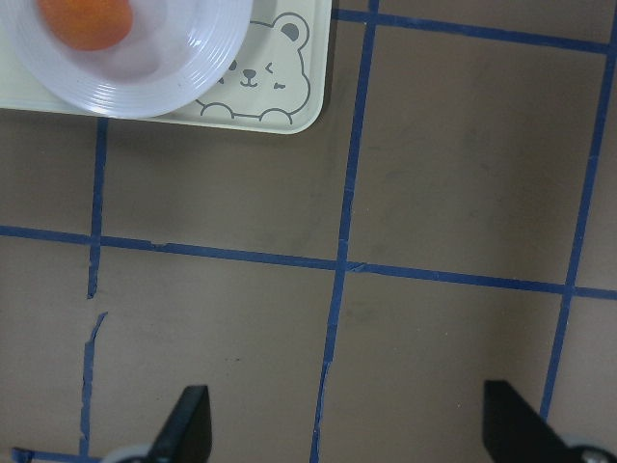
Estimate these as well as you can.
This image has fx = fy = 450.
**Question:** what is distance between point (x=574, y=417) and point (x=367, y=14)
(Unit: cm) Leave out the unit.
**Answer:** 47.1

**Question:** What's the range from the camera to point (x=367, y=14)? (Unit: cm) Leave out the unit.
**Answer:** 41.9

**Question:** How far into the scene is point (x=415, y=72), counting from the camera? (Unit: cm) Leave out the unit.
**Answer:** 42.7

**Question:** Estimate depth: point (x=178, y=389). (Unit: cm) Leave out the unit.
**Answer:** 45.9

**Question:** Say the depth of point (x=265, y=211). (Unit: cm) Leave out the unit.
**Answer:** 44.2

